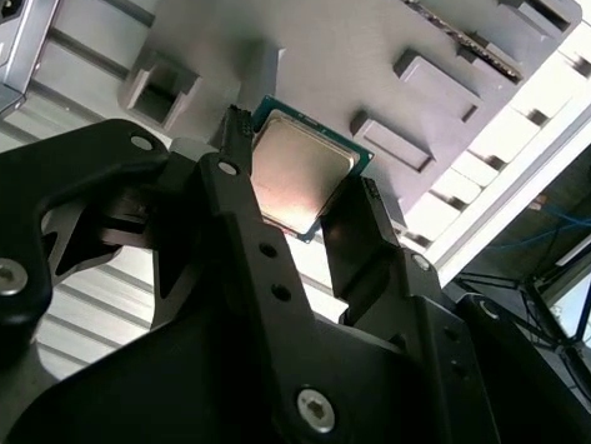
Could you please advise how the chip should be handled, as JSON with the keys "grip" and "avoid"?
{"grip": "hold it gently by its opposite edges", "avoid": "touching the contacts on the underside or squeezing too hard"}

Checking: how far is the cpu located at (301, 169) from my camera right now?
14.9 cm.

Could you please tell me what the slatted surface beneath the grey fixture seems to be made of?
It seems to be made of metal, probably aluminium.

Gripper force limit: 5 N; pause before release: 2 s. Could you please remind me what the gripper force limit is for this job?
It is 5 N.

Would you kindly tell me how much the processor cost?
I'm afraid I can't tell its price from a photo.

